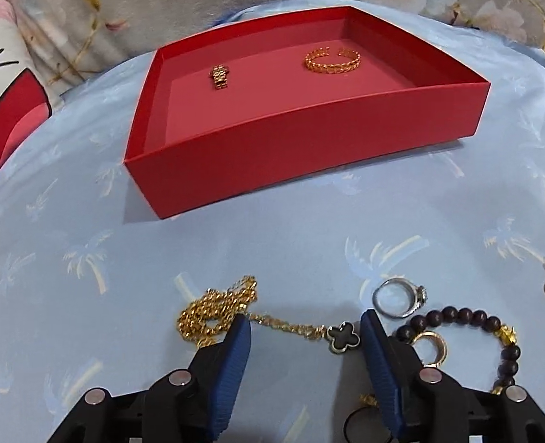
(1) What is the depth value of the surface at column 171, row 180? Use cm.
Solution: 16.1cm
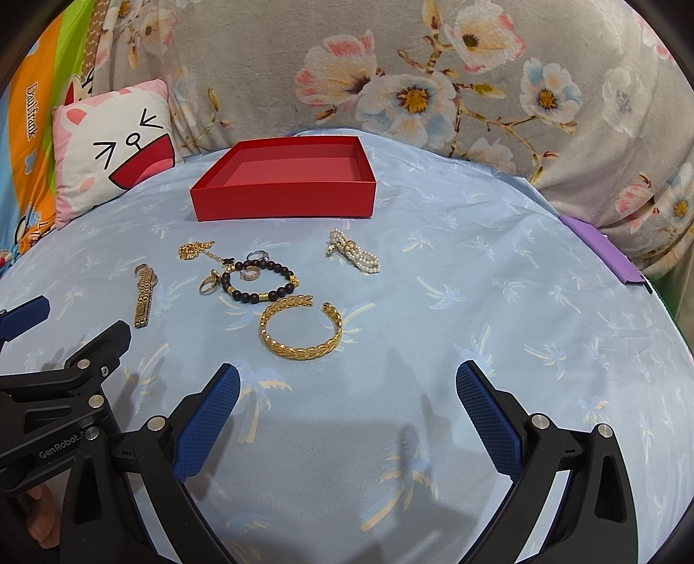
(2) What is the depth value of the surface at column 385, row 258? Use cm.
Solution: 27.3cm
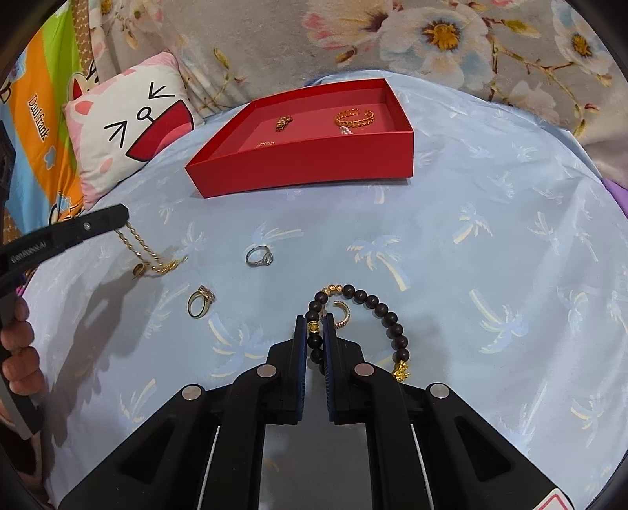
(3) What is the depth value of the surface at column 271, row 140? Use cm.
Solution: 32.8cm
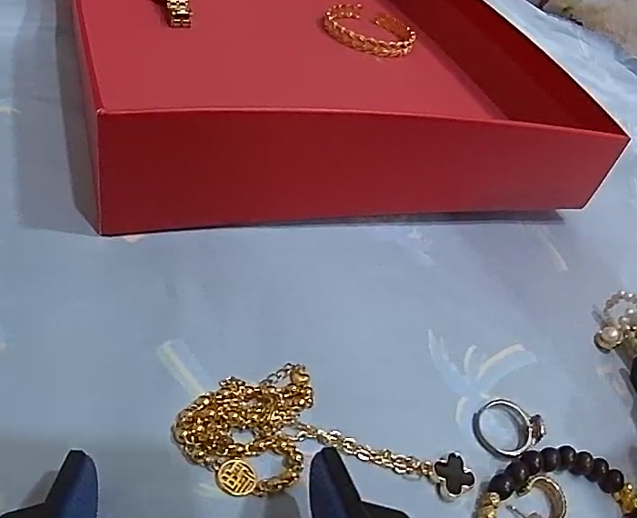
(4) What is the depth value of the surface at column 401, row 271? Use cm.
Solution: 20.6cm
